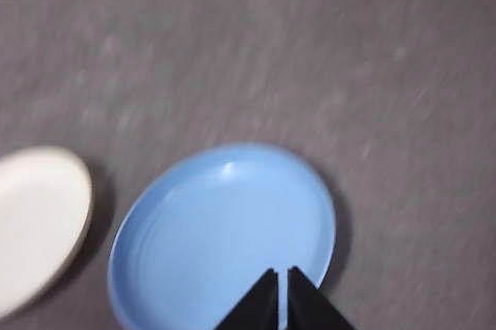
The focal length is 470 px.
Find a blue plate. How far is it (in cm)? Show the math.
Pixel: (235, 211)
Edge pixels: (108, 277), (334, 216)
Apparent size = √((334 − 108)² + (277 − 216)²) = 234 px
Actual size ≈ 19.9 cm
Distance = focal length × actual size / apparent size = 470 × 19.9 / 234 = 40.0 cm
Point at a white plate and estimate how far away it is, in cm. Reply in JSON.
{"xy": [15, 221], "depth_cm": 50.7}
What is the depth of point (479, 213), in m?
0.378
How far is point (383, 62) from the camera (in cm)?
50.6
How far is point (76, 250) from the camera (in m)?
0.446
